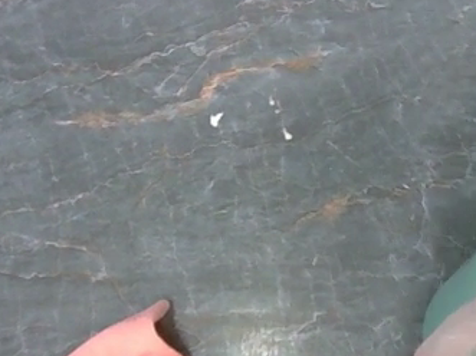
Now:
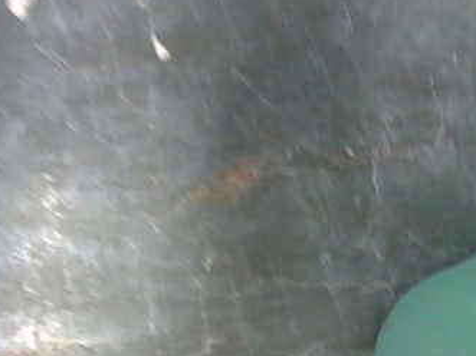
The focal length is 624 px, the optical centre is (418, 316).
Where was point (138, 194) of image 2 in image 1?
[273, 219]
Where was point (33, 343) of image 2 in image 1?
[211, 311]
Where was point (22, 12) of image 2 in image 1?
[216, 123]
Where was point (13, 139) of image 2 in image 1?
[208, 191]
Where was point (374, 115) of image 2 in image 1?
[420, 161]
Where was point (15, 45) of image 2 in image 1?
[212, 141]
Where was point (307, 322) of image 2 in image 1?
[380, 301]
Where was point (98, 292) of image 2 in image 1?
[249, 279]
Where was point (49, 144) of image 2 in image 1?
[226, 193]
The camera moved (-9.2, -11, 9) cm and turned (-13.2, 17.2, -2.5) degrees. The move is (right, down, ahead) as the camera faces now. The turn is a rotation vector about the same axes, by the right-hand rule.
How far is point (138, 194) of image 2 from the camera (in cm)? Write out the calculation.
Match in image 1: (273, 219)
Lens distortion: small
Without the rotation = (273, 219) rotated by (13.2, -17.2, 2.5) degrees = (42, 26)
Disparity in y = 26 - 194 = -168 px
Pixels from centre = 26 - 316 = -290 px
Depth = (focal length * move down - pixels from centre * move ahead) / disparity = (624 * (-11) - (-290) * 9) / (-168) = (-6864 - (-2610)) / (-168) = -4254 / (-168) = 25.3 cm
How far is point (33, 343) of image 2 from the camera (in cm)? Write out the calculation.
Match in image 1: (211, 311)
Lens distortion: small
Without the rotation = (211, 311) rotated by (13.2, -17.2, 2.5) degrees = (-37, 134)
Disparity in y = 134 - 343 = -209 px
Pixels from centre = 134 - 316 = -182 px
Depth = (focal length * move down - pixels from centre * move ahead) / disparity = (624 * (-11) - (-182) * 9) / (-209) = (-6864 - (-1638)) / (-209) = -5226 / (-209) = 25.0 cm
